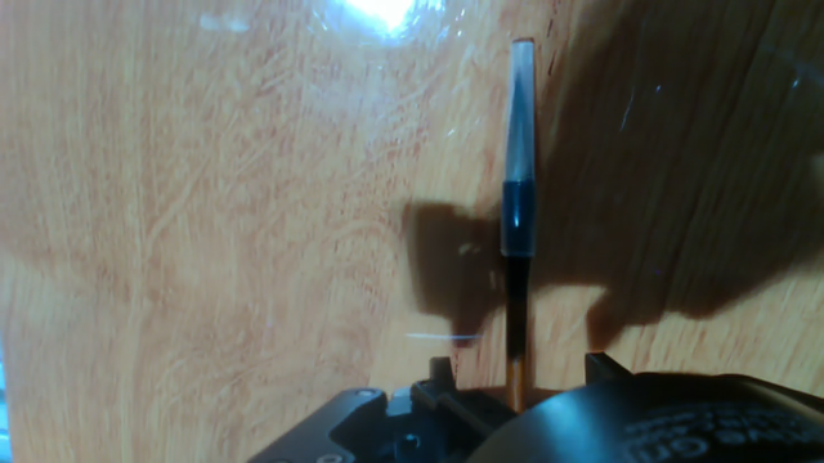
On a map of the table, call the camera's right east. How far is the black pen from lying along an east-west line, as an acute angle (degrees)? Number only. 86
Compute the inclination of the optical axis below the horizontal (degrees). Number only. 64
